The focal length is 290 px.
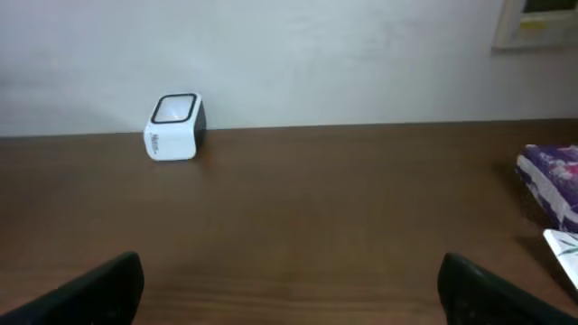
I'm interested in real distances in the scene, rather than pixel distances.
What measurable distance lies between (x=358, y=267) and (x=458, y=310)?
230 millimetres

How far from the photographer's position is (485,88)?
1.864 feet

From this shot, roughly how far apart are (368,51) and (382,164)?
0.749 ft

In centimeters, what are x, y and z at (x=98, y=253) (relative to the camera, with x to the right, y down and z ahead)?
(-22.2, 10.9, 34.4)

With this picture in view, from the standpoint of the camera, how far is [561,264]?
0.267 metres

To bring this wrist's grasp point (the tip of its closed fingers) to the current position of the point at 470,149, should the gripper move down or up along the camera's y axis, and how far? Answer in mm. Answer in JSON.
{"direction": "up", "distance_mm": 55}

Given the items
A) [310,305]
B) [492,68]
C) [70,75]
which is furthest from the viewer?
[70,75]

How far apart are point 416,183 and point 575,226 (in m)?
0.168

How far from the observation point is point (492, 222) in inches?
13.56

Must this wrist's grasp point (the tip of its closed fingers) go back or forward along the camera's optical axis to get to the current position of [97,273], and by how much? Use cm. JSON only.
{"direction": "back", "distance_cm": 1.8}

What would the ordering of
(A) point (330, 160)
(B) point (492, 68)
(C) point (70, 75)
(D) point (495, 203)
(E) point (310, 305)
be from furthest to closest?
(C) point (70, 75) > (B) point (492, 68) > (A) point (330, 160) > (D) point (495, 203) > (E) point (310, 305)

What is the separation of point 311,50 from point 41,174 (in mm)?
545

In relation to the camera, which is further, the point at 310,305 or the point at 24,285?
the point at 24,285

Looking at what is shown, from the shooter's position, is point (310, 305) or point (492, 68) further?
point (492, 68)

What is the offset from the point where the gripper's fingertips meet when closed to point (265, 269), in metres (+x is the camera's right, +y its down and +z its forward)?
(-0.022, 0.079, 0.213)

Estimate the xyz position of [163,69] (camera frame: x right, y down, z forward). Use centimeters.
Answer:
(-25.1, -18.6, 59.4)

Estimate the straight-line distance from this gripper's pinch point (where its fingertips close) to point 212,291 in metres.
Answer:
0.228

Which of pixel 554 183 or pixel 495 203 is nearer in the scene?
pixel 554 183

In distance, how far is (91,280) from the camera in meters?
0.073

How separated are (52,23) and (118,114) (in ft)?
0.656

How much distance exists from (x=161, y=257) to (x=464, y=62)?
60.3 cm

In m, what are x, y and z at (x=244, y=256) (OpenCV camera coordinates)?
(-0.047, 0.106, 0.325)

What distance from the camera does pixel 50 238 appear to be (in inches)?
14.64

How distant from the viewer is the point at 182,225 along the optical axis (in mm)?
377

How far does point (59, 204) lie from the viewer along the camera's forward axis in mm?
437

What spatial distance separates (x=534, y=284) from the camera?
10.67 inches

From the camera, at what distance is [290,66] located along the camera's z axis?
0.575 metres
